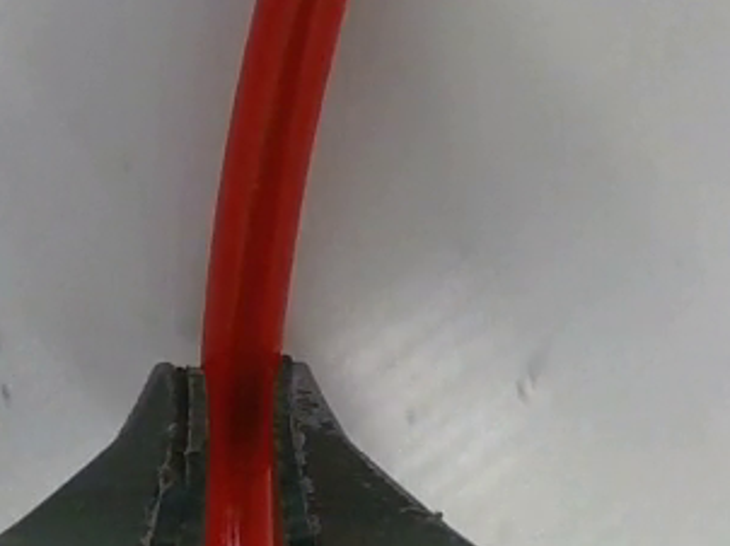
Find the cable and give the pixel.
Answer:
(269, 114)

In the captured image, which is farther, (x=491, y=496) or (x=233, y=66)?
(x=491, y=496)

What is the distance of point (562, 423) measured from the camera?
0.563 ft

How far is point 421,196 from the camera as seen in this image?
0.515 ft

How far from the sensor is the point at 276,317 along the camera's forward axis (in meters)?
0.14

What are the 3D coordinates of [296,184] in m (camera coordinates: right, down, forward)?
(-0.010, -0.013, 0.139)

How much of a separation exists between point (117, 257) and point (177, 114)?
0.083 ft

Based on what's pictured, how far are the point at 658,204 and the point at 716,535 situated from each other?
0.210ft

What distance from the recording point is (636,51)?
15.7cm

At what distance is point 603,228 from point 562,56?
2.9cm

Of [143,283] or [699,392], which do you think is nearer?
[143,283]

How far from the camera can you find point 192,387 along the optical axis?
5.00 inches

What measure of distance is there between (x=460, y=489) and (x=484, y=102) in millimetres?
68

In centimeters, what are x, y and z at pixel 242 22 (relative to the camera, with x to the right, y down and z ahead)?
(-1.9, -3.9, 14.5)

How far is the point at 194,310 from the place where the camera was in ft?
0.51

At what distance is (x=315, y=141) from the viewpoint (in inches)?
5.59

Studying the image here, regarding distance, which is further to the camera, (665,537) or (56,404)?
(665,537)

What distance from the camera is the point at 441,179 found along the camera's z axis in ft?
0.51
